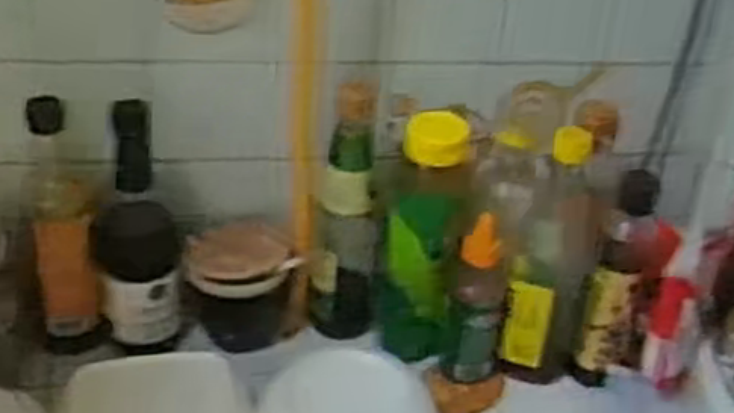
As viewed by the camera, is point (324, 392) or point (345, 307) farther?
point (345, 307)

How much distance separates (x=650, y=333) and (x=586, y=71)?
0.251m

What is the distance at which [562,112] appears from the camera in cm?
103.4

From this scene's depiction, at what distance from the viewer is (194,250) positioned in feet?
3.287

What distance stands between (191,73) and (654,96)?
42.0 cm

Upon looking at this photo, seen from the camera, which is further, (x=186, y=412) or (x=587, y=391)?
(x=587, y=391)

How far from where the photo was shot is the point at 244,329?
1.036 metres

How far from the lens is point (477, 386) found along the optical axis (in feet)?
3.372

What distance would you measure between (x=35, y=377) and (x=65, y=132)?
0.725ft

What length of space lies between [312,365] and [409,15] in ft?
1.020

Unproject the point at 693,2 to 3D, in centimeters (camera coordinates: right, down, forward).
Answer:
(28.9, -18.1, 96.4)

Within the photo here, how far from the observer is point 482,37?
973mm

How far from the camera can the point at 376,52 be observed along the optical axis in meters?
0.972

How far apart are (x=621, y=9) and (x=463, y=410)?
1.319 feet

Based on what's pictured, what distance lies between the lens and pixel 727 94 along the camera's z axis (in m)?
0.956

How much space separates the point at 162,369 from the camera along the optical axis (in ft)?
2.925

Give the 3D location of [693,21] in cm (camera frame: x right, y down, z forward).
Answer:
(29.1, -16.4, 97.0)

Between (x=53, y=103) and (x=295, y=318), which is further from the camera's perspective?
(x=295, y=318)

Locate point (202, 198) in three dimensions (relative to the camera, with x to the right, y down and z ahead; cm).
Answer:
(-14.6, -0.6, 99.0)

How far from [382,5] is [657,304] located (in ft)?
1.189

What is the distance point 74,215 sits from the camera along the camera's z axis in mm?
936
